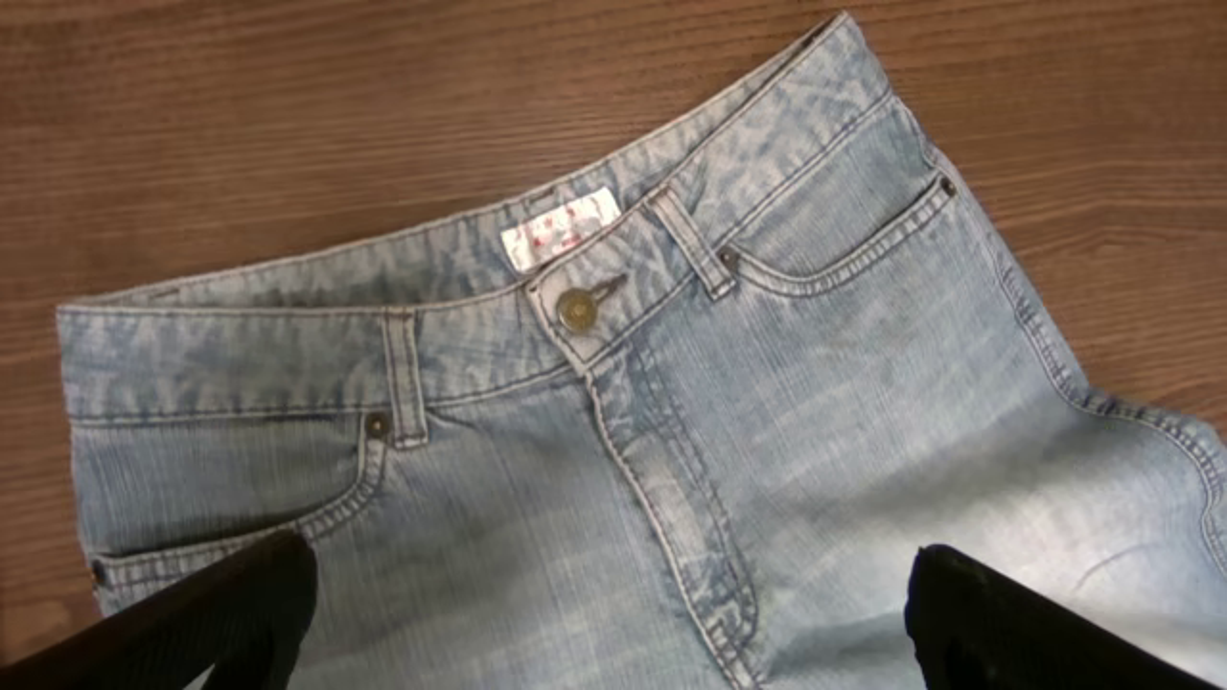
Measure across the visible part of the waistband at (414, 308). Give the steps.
True size ≈ 31.1 cm
Edges: (109, 423), (823, 155)
Apparent size = sqrt((823 - 109)^2 + (423 - 155)^2) = 763 px
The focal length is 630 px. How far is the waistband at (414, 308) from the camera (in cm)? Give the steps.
Depth = focal length * true size / apparent size = 630 * 31.1 / 763 = 25.7 cm
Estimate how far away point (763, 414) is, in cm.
28.2
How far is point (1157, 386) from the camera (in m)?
0.333
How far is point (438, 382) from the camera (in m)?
0.253
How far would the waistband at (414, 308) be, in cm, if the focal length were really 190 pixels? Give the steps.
Depth = focal length * true size / apparent size = 190 * 31.1 / 763 = 7.7 cm
